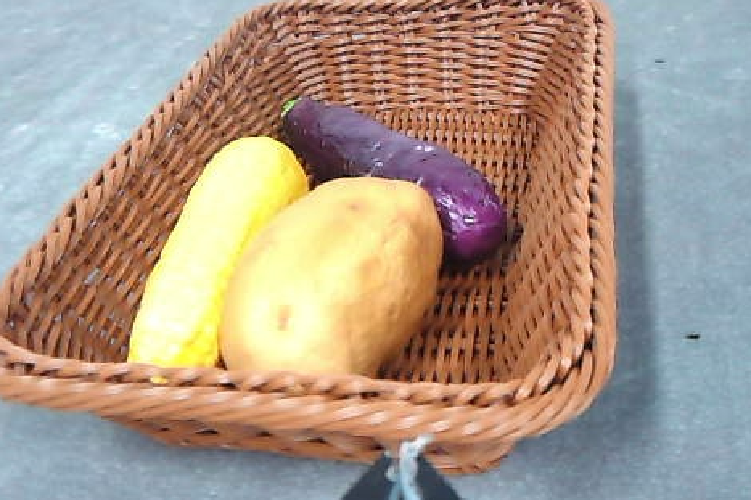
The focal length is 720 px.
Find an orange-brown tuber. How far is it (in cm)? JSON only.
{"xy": [335, 275], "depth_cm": 22.1}
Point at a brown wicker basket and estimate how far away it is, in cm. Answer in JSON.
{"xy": [526, 124], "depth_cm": 38.2}
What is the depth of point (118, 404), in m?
0.194
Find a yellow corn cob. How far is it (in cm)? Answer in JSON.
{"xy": [213, 241], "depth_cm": 26.0}
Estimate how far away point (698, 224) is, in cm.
32.5
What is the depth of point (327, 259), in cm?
22.2
